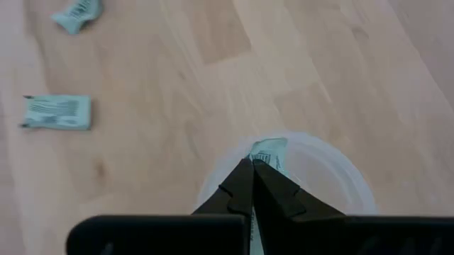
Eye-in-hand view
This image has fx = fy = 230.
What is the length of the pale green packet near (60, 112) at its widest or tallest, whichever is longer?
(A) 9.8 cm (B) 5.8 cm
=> (B)
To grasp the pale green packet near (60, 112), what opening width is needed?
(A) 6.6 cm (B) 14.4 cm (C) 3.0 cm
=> (C)
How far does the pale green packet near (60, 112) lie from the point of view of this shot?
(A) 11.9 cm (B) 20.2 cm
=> (B)
